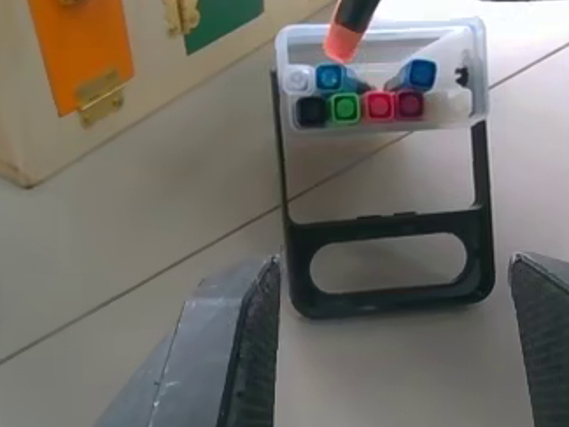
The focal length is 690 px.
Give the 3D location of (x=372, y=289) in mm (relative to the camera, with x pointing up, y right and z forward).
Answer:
(-30, 34, 265)

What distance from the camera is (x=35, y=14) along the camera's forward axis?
0.297m

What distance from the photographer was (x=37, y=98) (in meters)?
0.313

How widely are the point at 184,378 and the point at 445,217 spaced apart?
20.6cm

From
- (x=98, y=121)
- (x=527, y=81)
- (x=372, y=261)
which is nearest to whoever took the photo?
(x=372, y=261)

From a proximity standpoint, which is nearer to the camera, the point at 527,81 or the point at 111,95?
the point at 111,95

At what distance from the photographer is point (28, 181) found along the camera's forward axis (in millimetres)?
327

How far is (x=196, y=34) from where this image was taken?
1.260 ft

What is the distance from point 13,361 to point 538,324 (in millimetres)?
208

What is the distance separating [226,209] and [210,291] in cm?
23.5

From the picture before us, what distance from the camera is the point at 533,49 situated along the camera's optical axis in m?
0.451

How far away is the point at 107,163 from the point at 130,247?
65 mm

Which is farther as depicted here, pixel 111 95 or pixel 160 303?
pixel 111 95

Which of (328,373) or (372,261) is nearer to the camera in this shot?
(328,373)

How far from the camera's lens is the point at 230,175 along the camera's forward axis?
1.102 ft

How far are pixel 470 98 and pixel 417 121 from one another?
19 mm

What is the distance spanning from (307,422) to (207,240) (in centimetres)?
10.3

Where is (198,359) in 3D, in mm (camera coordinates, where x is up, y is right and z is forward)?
(-15, -9, 70)

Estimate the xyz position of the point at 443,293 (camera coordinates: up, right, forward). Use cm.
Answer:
(-3.1, 6.1, 26.1)

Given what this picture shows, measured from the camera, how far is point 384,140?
0.360 m

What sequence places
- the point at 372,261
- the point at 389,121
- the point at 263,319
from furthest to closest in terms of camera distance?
the point at 372,261
the point at 389,121
the point at 263,319

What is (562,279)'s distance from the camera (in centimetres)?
8.3

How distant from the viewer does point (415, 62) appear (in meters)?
0.235
